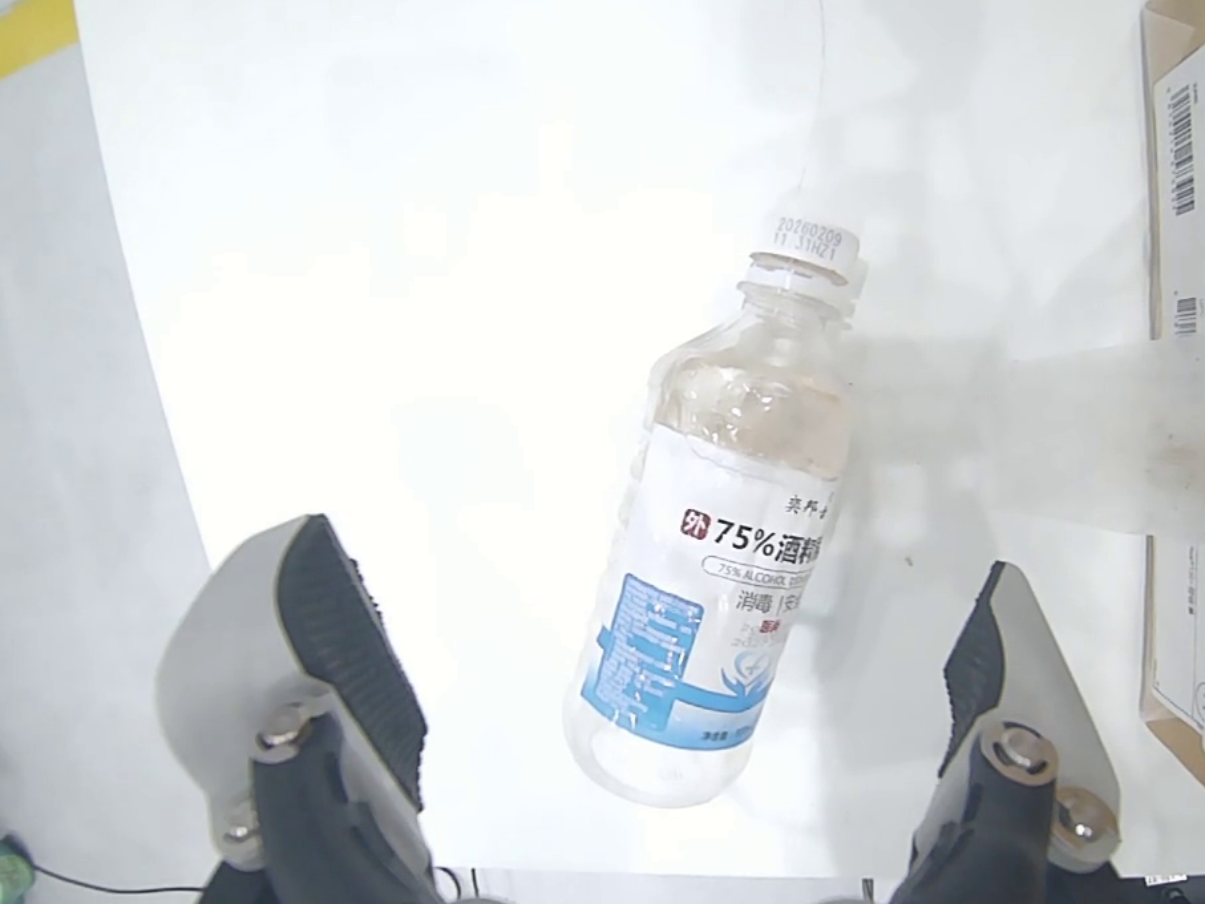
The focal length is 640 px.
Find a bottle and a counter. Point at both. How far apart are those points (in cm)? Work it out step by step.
Bottle: at (741, 456), depth ~ 16.6 cm
Counter: at (437, 161), depth ~ 21.8 cm
Difference in the image plane ~ 14.9 cm
Depth difference = 21.8 - 16.6 = 5.2 cm
Straight-line distance = sqrt(difference in the image plane**2 + depth difference**2) = sqrt(14.9**2 + 5.2**2) = 15.8 cm
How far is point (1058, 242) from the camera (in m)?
0.194
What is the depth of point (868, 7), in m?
0.186
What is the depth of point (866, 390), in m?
0.216
